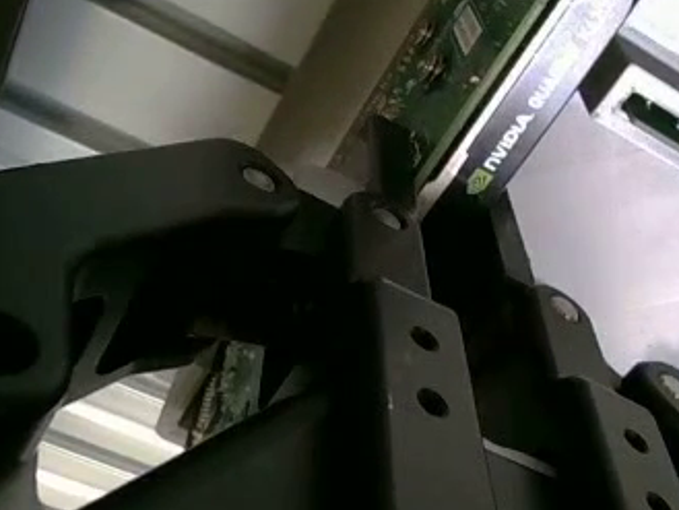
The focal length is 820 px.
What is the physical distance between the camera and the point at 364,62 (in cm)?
19.4

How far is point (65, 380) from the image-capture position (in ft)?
0.228

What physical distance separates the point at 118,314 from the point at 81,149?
0.455ft

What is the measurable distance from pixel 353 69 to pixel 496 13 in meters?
0.069

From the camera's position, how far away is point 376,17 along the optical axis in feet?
0.622

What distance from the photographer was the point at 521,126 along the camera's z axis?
12.9cm

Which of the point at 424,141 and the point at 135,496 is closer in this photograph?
the point at 135,496

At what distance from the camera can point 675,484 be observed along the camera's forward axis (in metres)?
0.088

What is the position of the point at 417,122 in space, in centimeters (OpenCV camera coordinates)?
(1.4, -2.4, 14.5)

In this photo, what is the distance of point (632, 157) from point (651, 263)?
3.5 cm

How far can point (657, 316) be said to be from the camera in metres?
0.235

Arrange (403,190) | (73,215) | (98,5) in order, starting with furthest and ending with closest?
(98,5) > (403,190) > (73,215)

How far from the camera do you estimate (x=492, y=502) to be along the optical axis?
7.3cm

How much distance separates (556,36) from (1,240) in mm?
84

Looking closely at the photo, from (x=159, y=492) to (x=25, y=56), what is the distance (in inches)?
6.79

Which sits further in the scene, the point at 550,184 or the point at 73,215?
the point at 550,184

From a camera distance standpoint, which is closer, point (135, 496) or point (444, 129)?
point (135, 496)

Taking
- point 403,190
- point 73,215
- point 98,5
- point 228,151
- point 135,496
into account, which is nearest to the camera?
point 135,496

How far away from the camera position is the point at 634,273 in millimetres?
227

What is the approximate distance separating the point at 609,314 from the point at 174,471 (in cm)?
19.0

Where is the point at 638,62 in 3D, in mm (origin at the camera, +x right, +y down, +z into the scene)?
(67, -43, 176)

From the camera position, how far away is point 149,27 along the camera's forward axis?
204 millimetres

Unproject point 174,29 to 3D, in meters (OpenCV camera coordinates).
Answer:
(-0.041, -0.056, 0.204)
